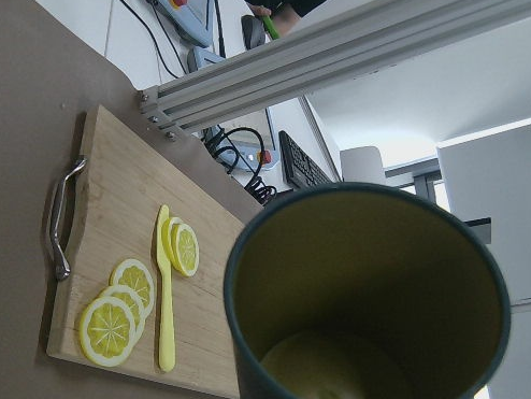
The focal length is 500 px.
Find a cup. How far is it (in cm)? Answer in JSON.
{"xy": [367, 301], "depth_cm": 18.7}
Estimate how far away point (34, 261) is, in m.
0.387
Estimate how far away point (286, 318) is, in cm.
19.6
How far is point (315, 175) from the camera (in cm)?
145.1
